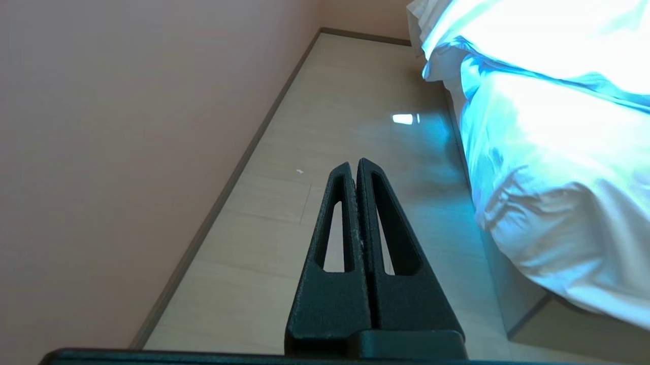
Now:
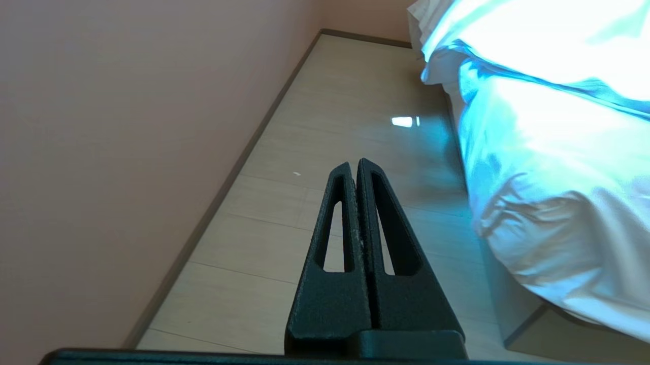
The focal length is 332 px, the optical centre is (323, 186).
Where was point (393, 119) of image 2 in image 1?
[394, 117]
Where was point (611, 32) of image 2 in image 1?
[610, 27]
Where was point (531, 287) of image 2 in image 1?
[534, 278]
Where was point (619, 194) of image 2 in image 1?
[619, 185]
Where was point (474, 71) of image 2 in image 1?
[475, 67]
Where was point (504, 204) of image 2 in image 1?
[507, 196]
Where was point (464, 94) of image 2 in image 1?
[465, 90]
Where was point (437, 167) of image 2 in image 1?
[438, 163]
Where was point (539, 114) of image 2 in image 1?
[540, 109]
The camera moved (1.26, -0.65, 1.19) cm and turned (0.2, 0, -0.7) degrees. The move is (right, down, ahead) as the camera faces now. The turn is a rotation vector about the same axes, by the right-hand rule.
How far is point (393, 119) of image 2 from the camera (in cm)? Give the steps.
Match in image 1: (394, 117)
Lens distortion: small
Without the rotation = (394, 117) rotated by (-0.2, 0, 0.7) degrees = (395, 119)
Disparity in x = 395 - 393 = 2 px, too small to triangulate
Depth ≈ 163.1 cm
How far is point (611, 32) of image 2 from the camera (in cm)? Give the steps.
Match in image 1: (610, 27)
Lens distortion: small
Without the rotation = (610, 27) rotated by (-0.2, 0, 0.7) degrees = (611, 32)
Disparity in x = 611 - 611 = 0 px, too small to triangulate
Depth ≈ 68.8 cm
